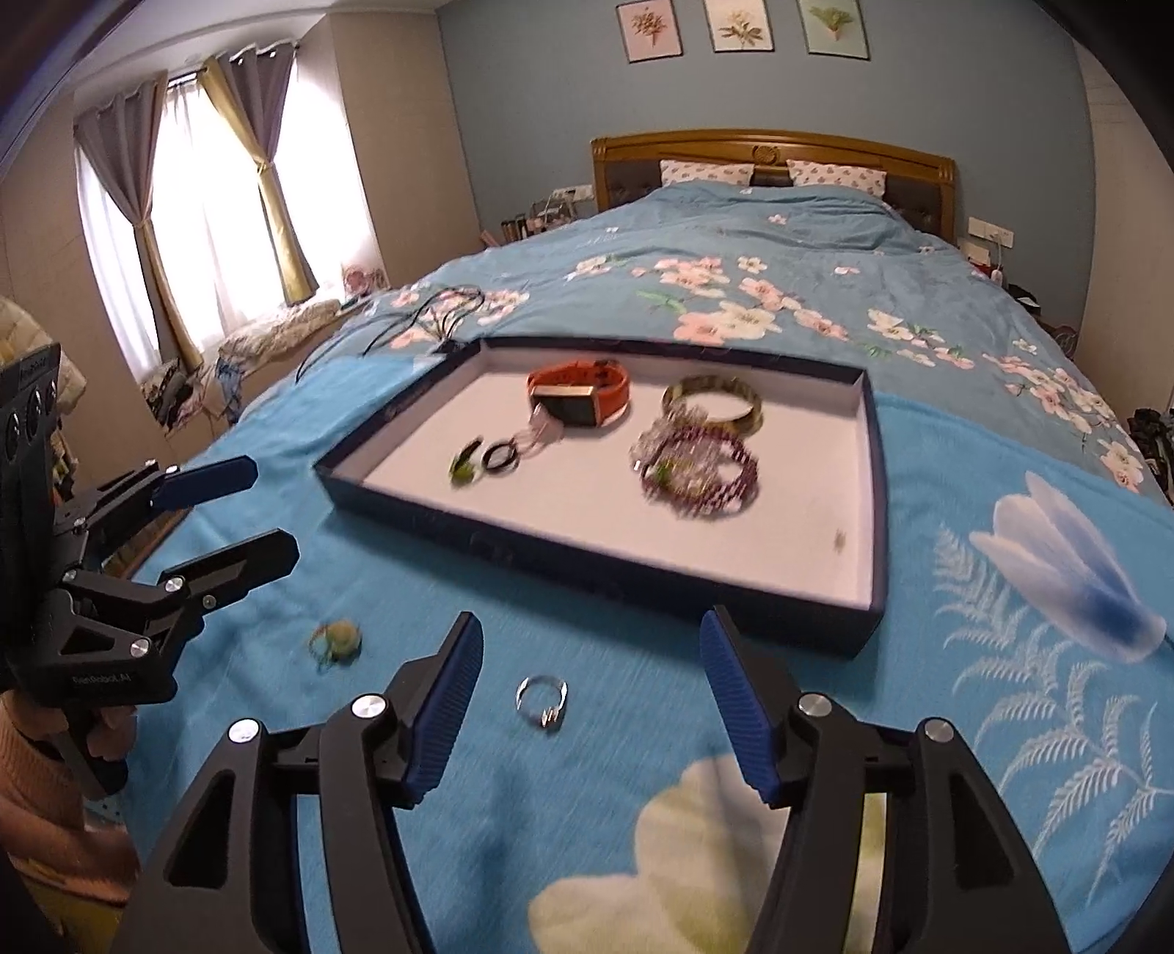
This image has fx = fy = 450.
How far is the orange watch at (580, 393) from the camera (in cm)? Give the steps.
Actual span ≈ 6.2 cm
Edge pixels: (529, 396), (629, 391)
Span in the image = √((629 - 529)² + (396 - 391)²) = 100 px
Distance = focal length · actual span / span in the image = 450 · 6.2 / 100 = 27.9 cm
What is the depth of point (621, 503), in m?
0.222
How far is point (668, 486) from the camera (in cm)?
21.6
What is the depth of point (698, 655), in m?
0.156
